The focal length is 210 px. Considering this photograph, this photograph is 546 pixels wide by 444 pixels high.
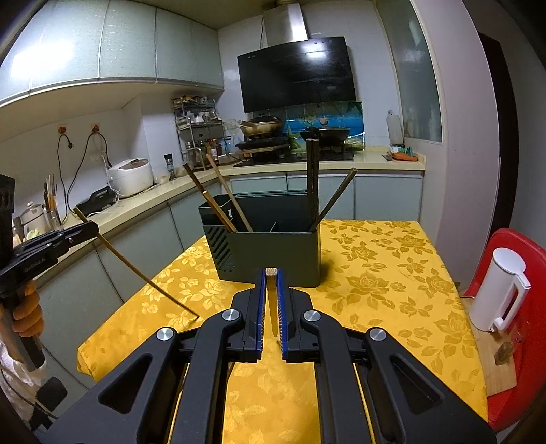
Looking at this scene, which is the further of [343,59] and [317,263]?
[343,59]

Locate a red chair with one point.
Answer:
(526, 341)

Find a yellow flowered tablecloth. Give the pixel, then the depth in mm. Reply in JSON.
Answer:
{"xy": [375, 273], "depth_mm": 369}

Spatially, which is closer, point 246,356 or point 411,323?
point 246,356

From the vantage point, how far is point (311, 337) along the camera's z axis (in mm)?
68

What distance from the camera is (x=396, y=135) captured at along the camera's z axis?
3.800 ft

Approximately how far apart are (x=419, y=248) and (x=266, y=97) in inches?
56.31

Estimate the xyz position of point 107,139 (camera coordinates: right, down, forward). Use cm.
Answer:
(-113.8, -59.0, 104.6)

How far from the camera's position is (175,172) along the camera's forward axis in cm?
130.6

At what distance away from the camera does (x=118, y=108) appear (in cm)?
106.3

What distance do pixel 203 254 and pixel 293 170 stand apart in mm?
739

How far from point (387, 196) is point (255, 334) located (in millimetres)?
1098

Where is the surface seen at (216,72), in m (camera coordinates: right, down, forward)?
(-0.463, -1.297, 1.412)

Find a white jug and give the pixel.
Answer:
(500, 290)

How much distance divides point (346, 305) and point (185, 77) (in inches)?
62.69

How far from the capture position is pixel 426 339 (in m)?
0.205

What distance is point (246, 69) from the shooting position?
1.295 m

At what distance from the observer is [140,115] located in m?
1.058

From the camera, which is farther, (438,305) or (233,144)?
(233,144)

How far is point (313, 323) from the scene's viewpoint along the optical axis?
7.1 cm

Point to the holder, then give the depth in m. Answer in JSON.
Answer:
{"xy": [269, 252], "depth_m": 0.361}
